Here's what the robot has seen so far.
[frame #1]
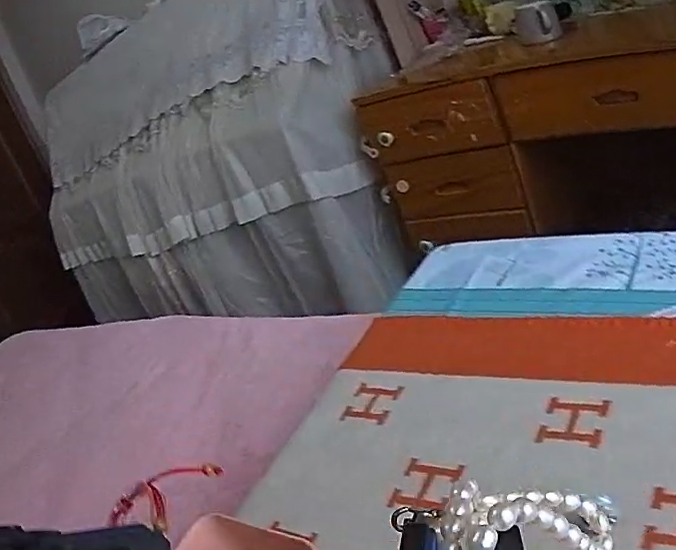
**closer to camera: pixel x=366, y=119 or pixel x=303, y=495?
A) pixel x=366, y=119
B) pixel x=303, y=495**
B

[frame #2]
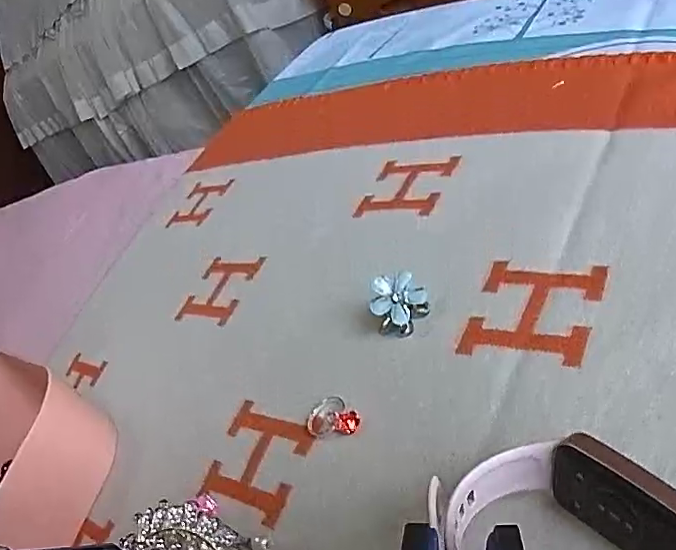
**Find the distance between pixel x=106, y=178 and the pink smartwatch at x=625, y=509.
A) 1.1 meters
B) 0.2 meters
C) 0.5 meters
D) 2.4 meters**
A

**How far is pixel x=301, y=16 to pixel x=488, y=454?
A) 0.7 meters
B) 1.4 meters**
B

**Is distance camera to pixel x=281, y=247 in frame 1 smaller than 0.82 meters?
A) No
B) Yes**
A

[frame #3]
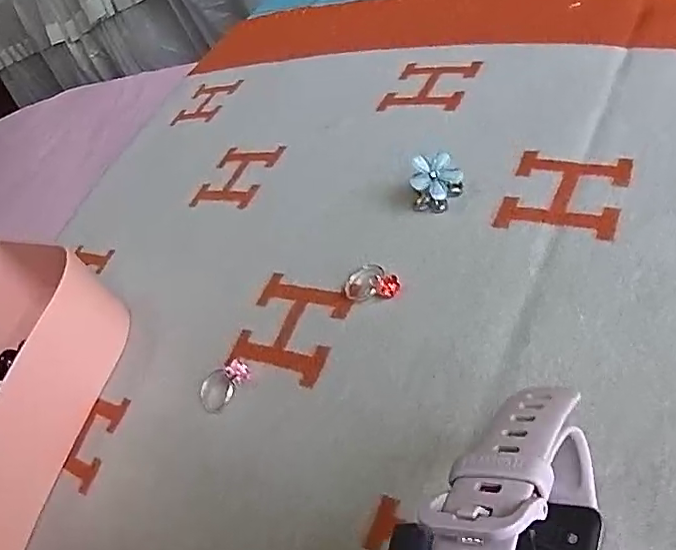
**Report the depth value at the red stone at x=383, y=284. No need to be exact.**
0.2 meters

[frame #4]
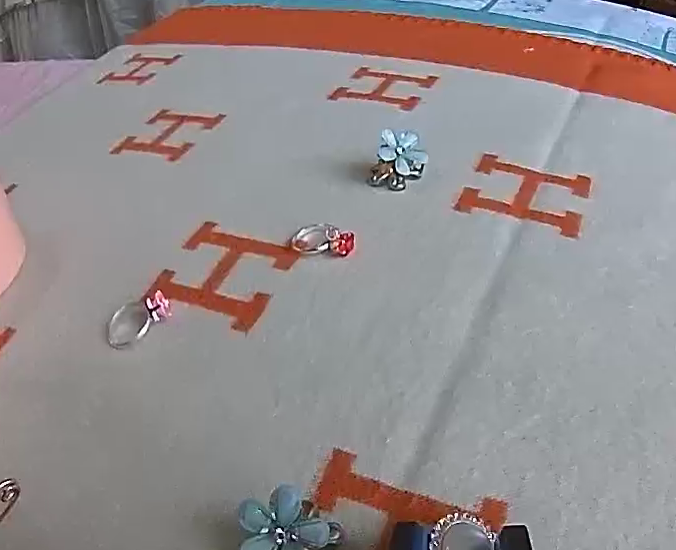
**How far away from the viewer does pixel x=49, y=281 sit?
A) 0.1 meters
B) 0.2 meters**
B

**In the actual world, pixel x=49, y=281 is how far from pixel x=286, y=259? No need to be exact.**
0.1 meters

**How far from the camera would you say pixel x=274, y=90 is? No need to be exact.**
0.3 meters

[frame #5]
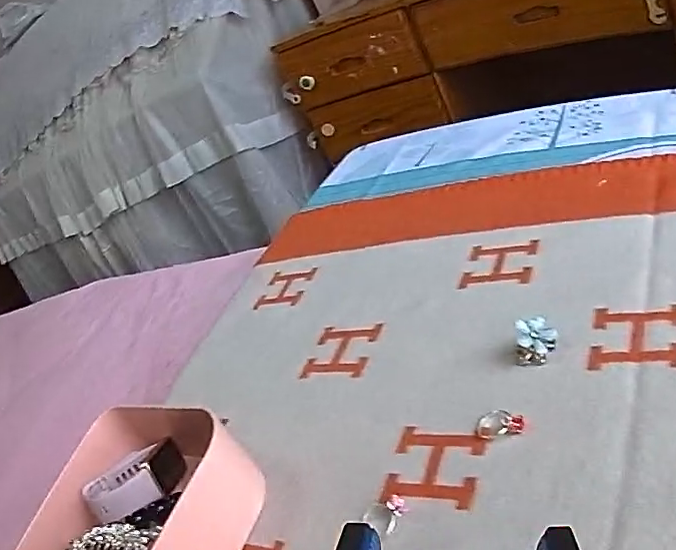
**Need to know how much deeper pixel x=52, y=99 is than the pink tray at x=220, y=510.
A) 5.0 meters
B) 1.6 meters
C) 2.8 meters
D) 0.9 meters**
B

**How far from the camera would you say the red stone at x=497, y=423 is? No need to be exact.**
0.3 meters

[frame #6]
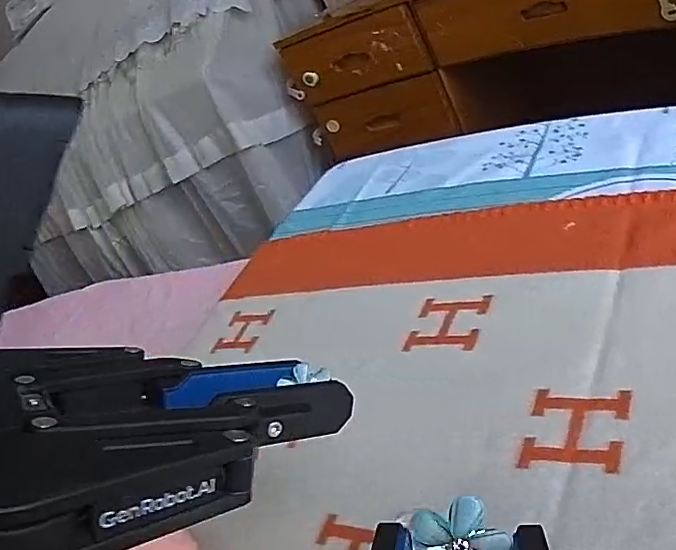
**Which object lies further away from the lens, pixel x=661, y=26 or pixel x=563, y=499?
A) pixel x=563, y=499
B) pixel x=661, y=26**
B

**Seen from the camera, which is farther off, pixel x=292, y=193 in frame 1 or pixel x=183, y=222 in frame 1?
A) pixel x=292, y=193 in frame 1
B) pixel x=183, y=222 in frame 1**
B

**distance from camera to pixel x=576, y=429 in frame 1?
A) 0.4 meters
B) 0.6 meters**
A

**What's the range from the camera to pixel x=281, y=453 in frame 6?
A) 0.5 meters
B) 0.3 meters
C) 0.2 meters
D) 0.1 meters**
B

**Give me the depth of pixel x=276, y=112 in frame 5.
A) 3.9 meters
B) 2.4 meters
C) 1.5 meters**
C

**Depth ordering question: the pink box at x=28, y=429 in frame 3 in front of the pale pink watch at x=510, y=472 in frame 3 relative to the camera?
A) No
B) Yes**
A

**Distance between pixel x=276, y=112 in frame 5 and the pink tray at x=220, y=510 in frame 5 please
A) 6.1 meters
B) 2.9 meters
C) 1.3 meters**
C

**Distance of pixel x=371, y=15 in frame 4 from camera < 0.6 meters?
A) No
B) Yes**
B

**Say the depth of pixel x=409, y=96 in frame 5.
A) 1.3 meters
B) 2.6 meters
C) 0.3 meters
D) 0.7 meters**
A

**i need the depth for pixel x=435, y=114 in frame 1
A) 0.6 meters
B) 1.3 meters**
B

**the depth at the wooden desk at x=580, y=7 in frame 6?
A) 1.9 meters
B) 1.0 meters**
B

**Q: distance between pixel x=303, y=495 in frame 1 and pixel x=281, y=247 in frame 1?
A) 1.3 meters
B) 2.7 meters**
A

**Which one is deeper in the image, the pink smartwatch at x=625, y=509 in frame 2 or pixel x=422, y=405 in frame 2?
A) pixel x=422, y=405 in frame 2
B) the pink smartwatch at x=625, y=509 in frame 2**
A

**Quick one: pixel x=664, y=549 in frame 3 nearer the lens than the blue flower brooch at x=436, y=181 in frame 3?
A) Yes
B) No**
A

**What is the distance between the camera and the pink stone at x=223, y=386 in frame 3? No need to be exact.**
0.2 meters

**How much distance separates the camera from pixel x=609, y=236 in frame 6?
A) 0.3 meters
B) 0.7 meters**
A

